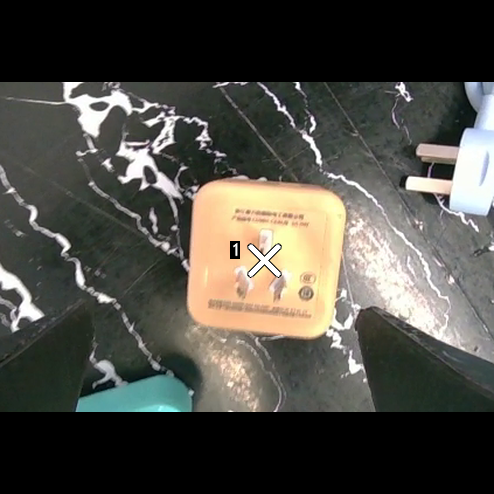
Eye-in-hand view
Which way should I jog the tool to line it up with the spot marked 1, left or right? Right
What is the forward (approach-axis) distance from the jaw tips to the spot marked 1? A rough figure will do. 1 in
